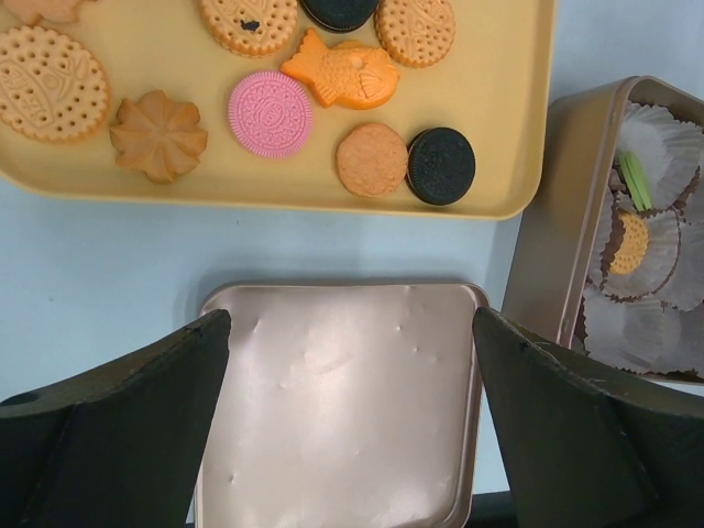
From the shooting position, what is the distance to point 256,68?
0.223 metres

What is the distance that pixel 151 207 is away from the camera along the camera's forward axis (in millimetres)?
216

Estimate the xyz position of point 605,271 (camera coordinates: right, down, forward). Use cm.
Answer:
(17.4, 0.3, 29.7)

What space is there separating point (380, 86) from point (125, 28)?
12.6 centimetres

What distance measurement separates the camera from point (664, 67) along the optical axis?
33.1cm

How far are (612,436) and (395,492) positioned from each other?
25.6 centimetres

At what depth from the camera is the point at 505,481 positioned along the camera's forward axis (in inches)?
13.01

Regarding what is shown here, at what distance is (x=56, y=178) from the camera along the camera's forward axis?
0.198 meters

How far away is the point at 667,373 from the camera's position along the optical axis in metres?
0.323

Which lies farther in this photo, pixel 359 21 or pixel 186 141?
pixel 359 21

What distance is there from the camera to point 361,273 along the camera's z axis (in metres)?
0.263

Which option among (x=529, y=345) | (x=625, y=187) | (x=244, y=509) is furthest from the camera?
(x=625, y=187)

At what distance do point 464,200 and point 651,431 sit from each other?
0.231m

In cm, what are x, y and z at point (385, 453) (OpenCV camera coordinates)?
(2.0, 12.4, 28.5)

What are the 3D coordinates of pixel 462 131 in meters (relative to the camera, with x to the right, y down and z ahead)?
(0.068, -0.086, 0.273)

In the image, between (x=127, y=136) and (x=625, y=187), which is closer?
(x=127, y=136)

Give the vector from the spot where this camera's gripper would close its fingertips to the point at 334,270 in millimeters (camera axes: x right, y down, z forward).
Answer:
(-11, -16, 107)

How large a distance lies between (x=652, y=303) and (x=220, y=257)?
0.314m

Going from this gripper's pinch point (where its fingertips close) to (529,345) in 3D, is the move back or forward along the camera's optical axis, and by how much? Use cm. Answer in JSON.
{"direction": "back", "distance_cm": 4.5}

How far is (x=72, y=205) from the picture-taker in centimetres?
20.4

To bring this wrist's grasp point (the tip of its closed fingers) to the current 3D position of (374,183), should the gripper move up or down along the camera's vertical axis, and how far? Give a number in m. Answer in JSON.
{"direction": "up", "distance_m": 0.066}

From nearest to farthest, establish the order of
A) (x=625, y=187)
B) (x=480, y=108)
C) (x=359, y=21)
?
(x=359, y=21), (x=480, y=108), (x=625, y=187)

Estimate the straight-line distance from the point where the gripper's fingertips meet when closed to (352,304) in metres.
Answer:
0.111

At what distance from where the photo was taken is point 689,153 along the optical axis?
0.318m

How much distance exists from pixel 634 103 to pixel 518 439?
0.913ft

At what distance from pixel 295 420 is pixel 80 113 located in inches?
7.65

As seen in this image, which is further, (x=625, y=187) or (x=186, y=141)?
(x=625, y=187)
